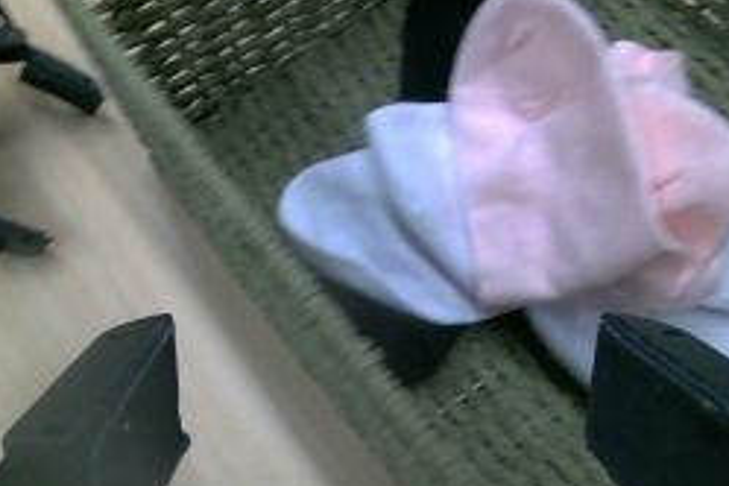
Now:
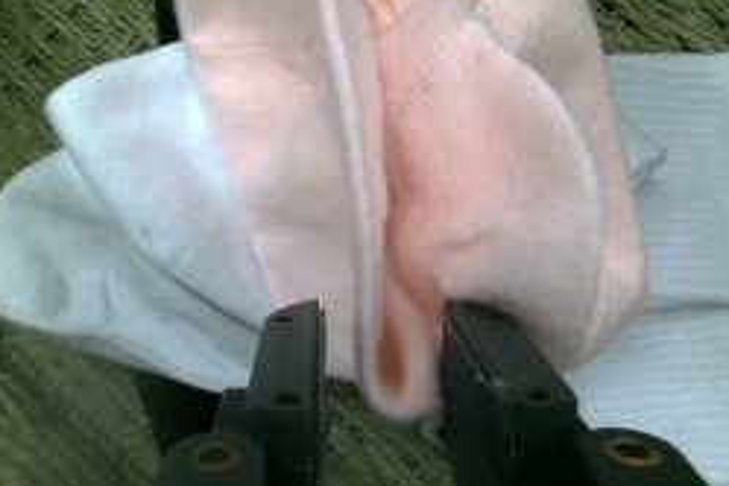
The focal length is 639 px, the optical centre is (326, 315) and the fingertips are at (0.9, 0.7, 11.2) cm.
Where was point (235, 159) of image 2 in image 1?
[468, 167]
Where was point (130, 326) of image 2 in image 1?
[368, 267]
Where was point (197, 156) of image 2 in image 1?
[442, 166]
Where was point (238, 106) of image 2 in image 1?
[476, 132]
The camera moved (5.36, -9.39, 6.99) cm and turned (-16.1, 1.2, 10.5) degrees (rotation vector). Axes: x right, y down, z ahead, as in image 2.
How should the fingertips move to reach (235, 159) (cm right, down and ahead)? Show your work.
Match in image 1: (468, 167)
Lens distortion: small
Corrected for the turn = (468, 167) rotated by (16.1, -1.2, -10.5) degrees = (420, -66)
Disparity in y = -66 - 159 = -225 px
Pixels from centre = -66 - 315 = -381 px
Depth = (focal length * move down - pixels from centre * move ahead) / disparity = (639 * (-9.39) - (-381) * 6.99) / (-225) = (-6000.21 - (-2663.19)) / (-225) = -3337.02 / (-225) = 14.8 cm
Right of the camera = (x - centre x) * depth / focal length = (235 - 326) * 14.8 / 639 = -2.1 cm
Down from the camera = (y - centre y) * depth / focal length = (159 - 315) * 14.8 / 639 = -3.6 cm
From the fingertips = (right, down, depth) - fingertips = (-2.1, -3.6, 14.8) - (0.9, 0.7, 11.2) = (-3.0, -4.3, 3.6) cm
Would closing now pinch that exact spot? no
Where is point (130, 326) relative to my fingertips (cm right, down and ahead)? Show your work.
Match in image 1: (368, 267)
Lens distortion: small
Corrected for the turn = (368, 267) rotated by (16.1, -1.2, -10.5) degrees = (330, 72)
Disparity in y = 72 - 326 = -254 px
Pixels from centre = 72 - 315 = -243 px
Depth = (focal length * move down - pixels from centre * move ahead) / disparity = (639 * (-9.39) - (-243) * 6.99) / (-254) = (-6000.21 - (-1698.57)) / (-254) = -4301.64 / (-254) = 16.9 cm
Right of the camera = (x - centre x) * depth / focal length = (130 - 326) * 16.9 / 639 = -5.2 cm
Down from the camera = (y - centre y) * depth / focal length = (326 - 315) * 16.9 / 639 = 0.3 cm
From the fingertips = (right, down, depth) - fingertips = (-5.2, 0.3, 16.9) - (0.9, 0.7, 11.2) = (-6.1, -0.4, 5.7) cm
Would closing now pinch that exact spot? no
